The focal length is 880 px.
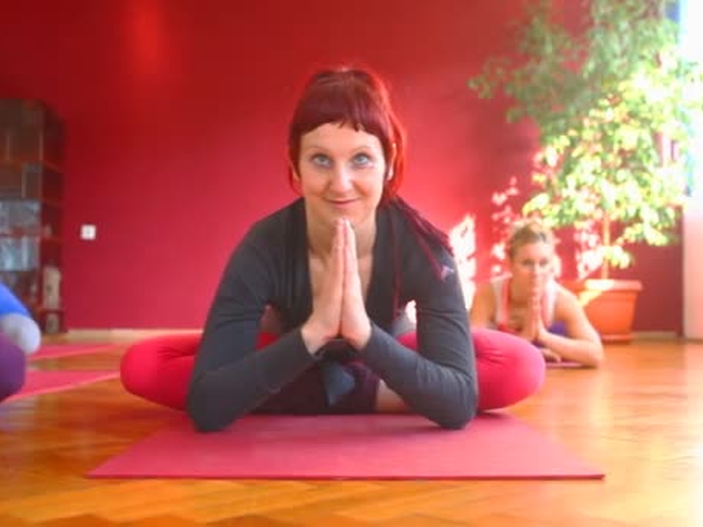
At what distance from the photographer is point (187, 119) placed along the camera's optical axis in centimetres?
597

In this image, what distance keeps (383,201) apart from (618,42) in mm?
3772

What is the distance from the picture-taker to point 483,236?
581cm

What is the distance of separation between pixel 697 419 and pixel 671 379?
103 cm

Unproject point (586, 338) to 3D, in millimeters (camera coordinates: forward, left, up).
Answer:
(3198, -862, -274)

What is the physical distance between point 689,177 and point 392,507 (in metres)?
4.75

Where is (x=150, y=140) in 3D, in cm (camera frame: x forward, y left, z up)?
(598, 137, 83)

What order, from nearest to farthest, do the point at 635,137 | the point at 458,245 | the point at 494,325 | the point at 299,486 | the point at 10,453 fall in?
the point at 299,486
the point at 10,453
the point at 494,325
the point at 635,137
the point at 458,245

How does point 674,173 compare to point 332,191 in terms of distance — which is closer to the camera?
point 332,191

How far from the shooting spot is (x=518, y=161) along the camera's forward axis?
19.0 feet

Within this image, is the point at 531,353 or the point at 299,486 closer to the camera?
the point at 299,486

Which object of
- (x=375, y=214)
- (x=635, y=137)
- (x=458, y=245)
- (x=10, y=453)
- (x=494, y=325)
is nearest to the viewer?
(x=10, y=453)

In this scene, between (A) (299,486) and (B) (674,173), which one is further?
(B) (674,173)

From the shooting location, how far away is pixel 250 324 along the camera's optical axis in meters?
1.52

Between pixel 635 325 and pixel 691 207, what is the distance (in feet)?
2.80

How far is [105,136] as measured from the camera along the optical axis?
19.6ft

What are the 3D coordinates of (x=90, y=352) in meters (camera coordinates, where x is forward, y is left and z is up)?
(4.19, 1.24, -0.42)

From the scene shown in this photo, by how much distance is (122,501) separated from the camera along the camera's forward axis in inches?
40.3

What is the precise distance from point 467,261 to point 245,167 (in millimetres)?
1623

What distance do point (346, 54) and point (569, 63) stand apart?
148 cm

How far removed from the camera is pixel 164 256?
19.6ft

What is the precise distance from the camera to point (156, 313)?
19.5 feet

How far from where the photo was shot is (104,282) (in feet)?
19.6
